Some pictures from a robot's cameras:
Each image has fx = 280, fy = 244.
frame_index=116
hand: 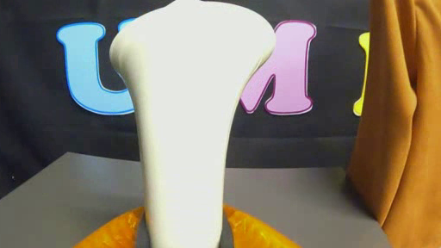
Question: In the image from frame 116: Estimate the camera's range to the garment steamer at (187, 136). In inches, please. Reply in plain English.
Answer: From where the picture was taken, the garment steamer at (187, 136) is about 4.5 in away.

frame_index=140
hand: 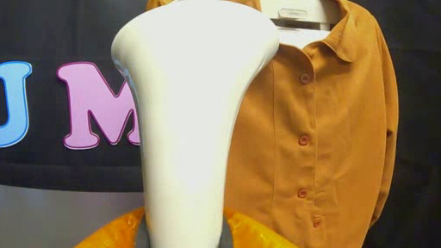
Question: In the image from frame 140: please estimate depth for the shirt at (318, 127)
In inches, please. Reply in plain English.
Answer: Seen from the camera, the shirt at (318, 127) lies at a depth of 16.5 in.

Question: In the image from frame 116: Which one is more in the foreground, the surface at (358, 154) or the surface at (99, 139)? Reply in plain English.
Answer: Of the surface at (99, 139) and the surface at (358, 154), the one nearer the lens is the surface at (358, 154).

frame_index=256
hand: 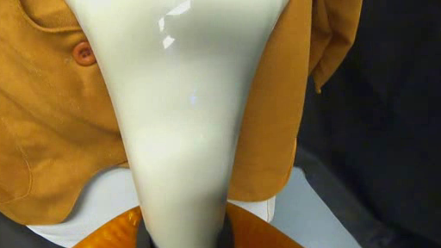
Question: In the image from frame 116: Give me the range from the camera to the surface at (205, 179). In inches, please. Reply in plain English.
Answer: The depth of the surface at (205, 179) is 4.5 in.

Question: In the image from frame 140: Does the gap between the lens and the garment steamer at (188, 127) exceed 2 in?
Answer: yep

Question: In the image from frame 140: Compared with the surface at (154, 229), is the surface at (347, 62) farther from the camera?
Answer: yep

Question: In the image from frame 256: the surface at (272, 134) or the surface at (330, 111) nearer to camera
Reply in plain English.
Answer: Comparing the surface at (272, 134) with the surface at (330, 111), the nearer to the camera is the surface at (272, 134).

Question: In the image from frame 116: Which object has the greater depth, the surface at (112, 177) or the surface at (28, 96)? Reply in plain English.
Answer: Of the surface at (112, 177) and the surface at (28, 96), the camera is farther from the surface at (28, 96).

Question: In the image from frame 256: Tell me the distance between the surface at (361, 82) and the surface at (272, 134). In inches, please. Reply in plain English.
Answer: The distance from the surface at (361, 82) to the surface at (272, 134) is 20.0 in.

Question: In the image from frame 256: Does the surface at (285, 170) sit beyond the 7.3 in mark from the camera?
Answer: yep

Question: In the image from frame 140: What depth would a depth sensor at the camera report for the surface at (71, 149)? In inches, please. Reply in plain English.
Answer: The camera sees the surface at (71, 149) at a depth of 32.0 in.

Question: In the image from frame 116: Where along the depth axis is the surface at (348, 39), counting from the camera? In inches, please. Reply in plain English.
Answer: In camera coordinates, the surface at (348, 39) has a depth of 29.6 in.

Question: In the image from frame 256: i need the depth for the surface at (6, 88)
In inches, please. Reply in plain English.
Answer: The z-distance from the camera to the surface at (6, 88) is 5.4 in.

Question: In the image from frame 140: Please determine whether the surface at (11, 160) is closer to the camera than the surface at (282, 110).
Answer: nope

